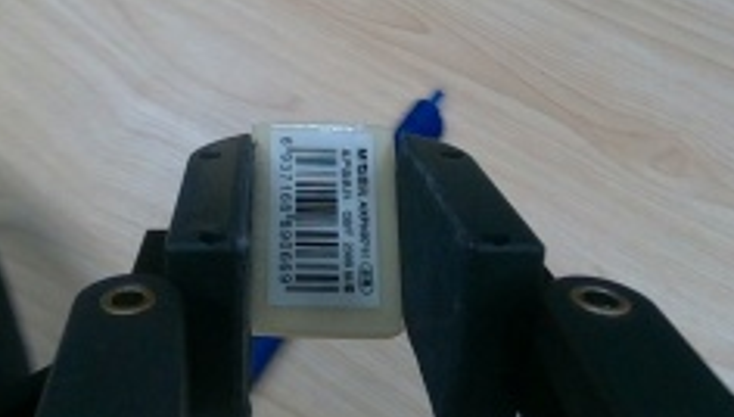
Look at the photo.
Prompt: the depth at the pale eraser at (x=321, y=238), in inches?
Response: 4.1 inches

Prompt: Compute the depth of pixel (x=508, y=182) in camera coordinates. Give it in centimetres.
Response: 26.0 centimetres

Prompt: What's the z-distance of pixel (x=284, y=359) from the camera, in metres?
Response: 0.220 metres

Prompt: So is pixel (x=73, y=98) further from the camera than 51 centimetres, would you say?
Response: nope

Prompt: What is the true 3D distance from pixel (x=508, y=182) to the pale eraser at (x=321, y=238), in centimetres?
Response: 16.7 centimetres

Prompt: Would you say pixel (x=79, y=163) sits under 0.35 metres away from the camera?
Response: yep

